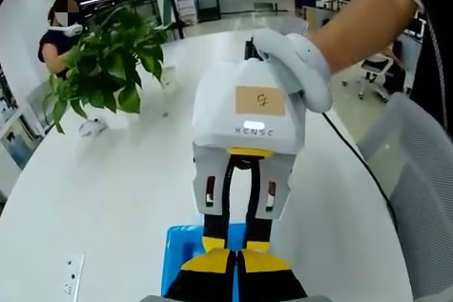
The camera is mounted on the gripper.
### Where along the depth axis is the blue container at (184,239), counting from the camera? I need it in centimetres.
28 cm, roughly.

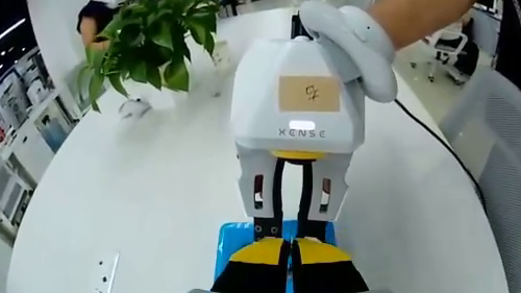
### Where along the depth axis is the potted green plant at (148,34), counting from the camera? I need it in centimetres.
32 cm, roughly.

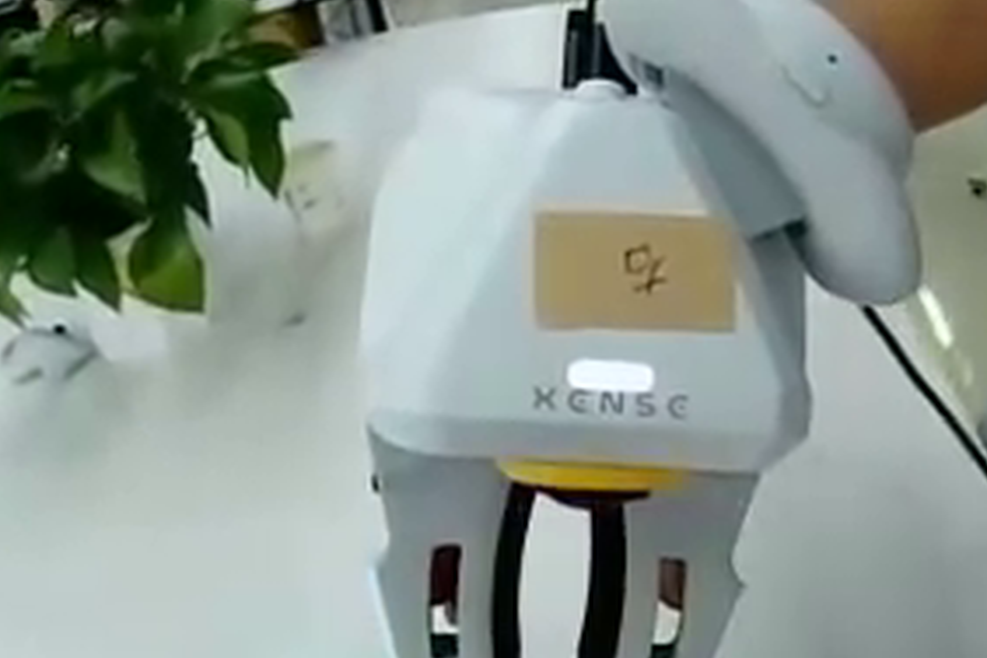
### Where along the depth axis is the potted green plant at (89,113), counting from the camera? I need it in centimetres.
38 cm, roughly.

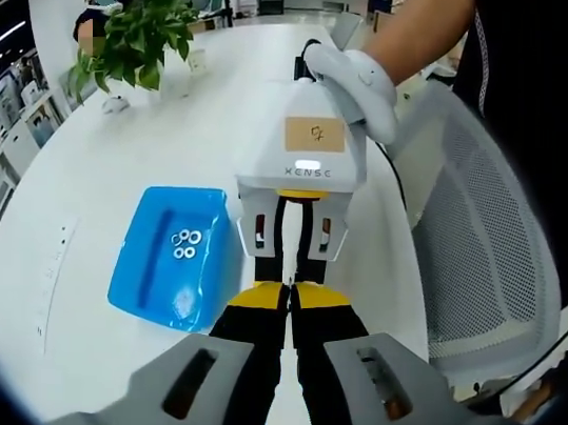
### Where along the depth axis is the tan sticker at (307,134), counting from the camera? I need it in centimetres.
9 cm, roughly.

